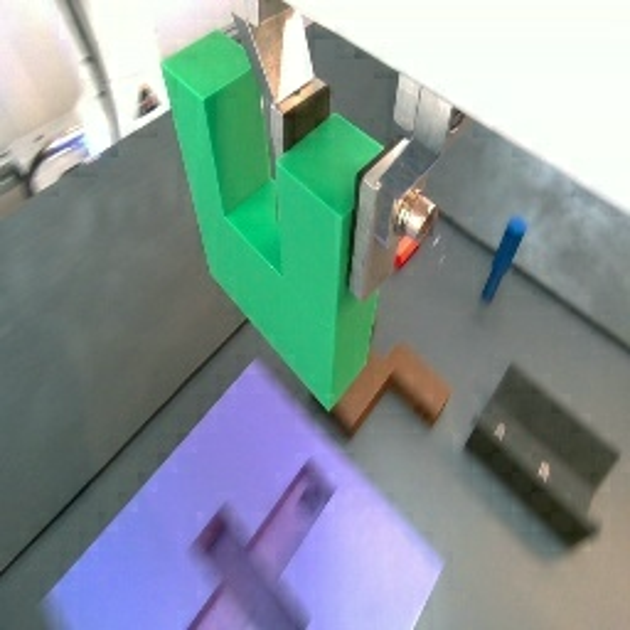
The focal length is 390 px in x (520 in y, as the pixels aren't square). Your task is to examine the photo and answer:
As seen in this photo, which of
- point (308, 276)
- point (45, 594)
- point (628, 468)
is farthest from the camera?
point (628, 468)

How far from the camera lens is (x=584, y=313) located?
50.5cm

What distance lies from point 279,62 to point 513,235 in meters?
0.406

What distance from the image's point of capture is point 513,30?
6.1 cm

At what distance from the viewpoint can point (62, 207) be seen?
0.378 metres

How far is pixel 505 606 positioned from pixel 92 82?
652mm

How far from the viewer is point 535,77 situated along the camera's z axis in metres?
0.062

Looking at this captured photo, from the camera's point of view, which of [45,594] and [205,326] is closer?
[45,594]

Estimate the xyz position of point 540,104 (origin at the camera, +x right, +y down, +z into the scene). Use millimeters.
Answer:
(38, -26, 63)

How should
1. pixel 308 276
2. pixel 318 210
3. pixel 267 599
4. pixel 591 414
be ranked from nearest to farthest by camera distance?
pixel 318 210 < pixel 308 276 < pixel 267 599 < pixel 591 414

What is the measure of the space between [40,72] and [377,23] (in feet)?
2.102

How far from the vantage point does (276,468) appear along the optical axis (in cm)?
35.8

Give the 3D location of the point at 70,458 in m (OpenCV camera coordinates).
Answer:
(-0.241, 0.107, 0.387)

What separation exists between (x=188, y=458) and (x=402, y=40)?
0.343m

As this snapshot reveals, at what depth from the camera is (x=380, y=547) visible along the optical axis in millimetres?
327

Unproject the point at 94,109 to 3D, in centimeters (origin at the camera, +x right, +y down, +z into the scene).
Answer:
(-29.2, -21.4, 52.3)

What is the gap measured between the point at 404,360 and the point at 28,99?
58.4 centimetres

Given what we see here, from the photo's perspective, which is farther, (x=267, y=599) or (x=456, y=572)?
(x=456, y=572)

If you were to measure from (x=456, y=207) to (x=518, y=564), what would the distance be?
377 mm

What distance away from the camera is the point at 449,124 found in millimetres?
99

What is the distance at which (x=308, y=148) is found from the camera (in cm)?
13.9

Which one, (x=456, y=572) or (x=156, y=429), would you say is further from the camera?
(x=156, y=429)

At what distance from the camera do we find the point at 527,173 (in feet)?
1.732
